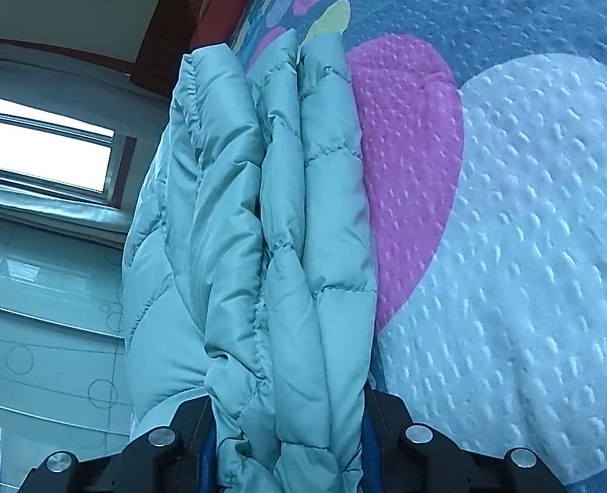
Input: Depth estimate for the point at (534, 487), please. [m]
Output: 0.051 meters
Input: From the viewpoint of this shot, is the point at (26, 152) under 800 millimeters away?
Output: no
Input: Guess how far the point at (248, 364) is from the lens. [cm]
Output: 10.5 centimeters
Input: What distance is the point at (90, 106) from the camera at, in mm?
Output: 1452 millimeters
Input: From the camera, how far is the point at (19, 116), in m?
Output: 1.686 meters
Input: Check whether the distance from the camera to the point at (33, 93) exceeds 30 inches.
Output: yes
